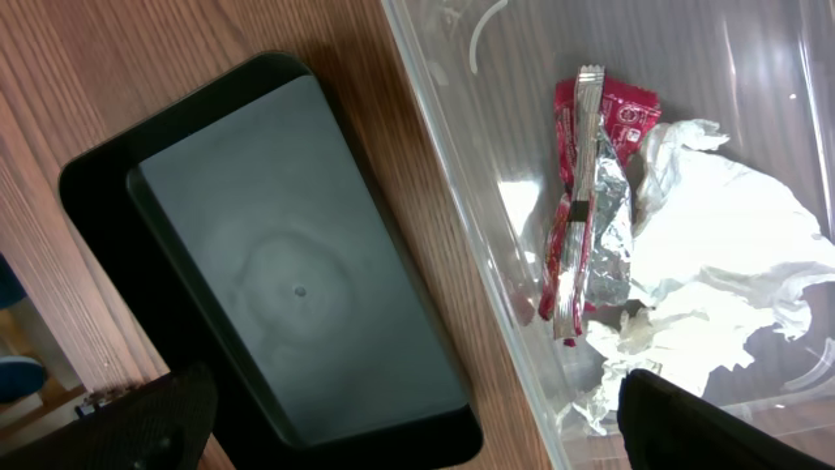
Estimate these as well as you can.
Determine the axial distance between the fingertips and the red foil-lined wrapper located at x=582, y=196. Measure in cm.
11.0 centimeters
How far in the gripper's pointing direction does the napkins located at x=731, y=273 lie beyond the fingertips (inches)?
4.8 inches
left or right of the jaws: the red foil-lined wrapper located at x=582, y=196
right
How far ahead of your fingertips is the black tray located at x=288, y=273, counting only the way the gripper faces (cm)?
18.3 centimeters
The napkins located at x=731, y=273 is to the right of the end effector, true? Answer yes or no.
yes
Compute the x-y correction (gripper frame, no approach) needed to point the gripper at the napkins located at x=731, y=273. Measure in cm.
right 16.7 centimeters; down 4.4 centimeters
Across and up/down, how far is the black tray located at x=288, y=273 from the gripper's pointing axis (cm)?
left 9.0 centimeters; down 8.2 centimeters
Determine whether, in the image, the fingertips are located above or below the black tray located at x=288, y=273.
below
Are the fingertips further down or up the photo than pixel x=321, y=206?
down
